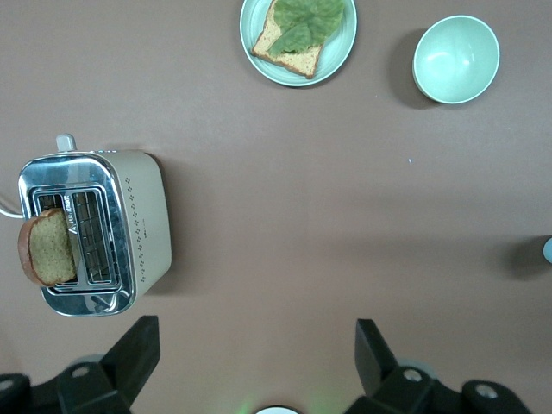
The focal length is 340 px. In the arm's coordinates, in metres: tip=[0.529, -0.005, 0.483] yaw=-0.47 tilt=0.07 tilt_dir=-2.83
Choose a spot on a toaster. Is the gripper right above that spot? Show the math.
Toaster: at (142, 228)
Going straight down, the gripper lands at: (286, 207)
Gap right in the image ≈ -0.231 m
Gap up in the image ≈ -0.016 m
Image right, in the arm's axes = (cos(yaw), sin(yaw)) = (cos(-0.47), sin(-0.47)) = (0.892, -0.453)
Image up, in the arm's axes = (-sin(yaw), cos(yaw)) = (0.453, 0.892)
Move = gap right × image right + gap up × image up = -0.231 × (0.892, -0.453) + (-0.016) × (0.453, 0.892) = (-0.213, 0.090) m
Target = tip + move = (0.529, -0.005) + (-0.213, 0.090) = (0.316, 0.085) m
Distance to move = √((-0.213)² + 0.090²) = 0.231 m
Lined up (within 0.02 m)? 0.231 ≥ 0.02, so no
